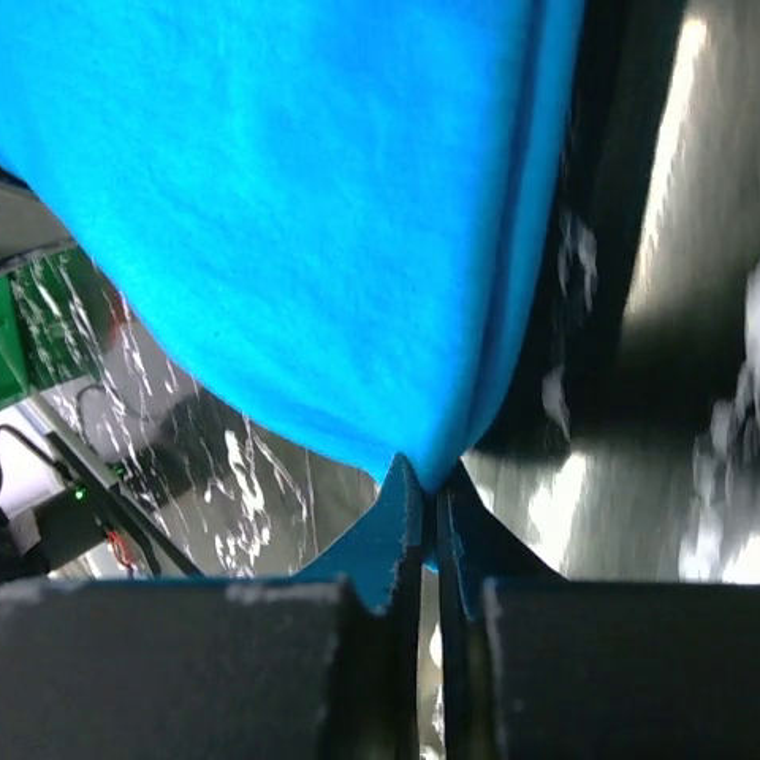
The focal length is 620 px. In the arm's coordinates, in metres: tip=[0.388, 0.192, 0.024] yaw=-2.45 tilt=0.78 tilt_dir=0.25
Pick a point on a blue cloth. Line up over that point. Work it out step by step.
Blue cloth: pixel (311, 182)
Spot straight below the gripper: (470, 438)
Offset right in the image ~ -0.030 m
Offset up in the image ~ 0.063 m
Image right, in the arm's axes = (cos(yaw), sin(yaw)) = (cos(-2.45), sin(-2.45)) = (-0.770, -0.638)
Image up, in the arm's axes = (-sin(yaw), cos(yaw)) = (0.638, -0.770)
Move = offset right * image right + offset up * image up = -0.030 * (-0.770, -0.638) + 0.063 * (0.638, -0.770) = (0.063, -0.029) m
Target = tip + move = (0.388, 0.192) + (0.063, -0.029) = (0.451, 0.163) m
Length of the move = sqrt(0.063**2 + (-0.029)**2) = 0.069 m
Already lined up (within 0.02 m)? 0.069 >= 0.02, so no
